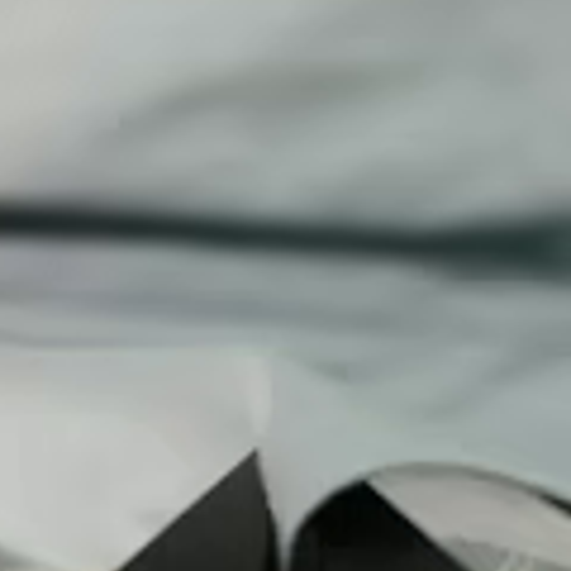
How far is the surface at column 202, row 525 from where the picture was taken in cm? 15.5 centimetres
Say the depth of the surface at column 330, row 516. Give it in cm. 15.9 centimetres
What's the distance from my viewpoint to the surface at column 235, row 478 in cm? 17.5 centimetres
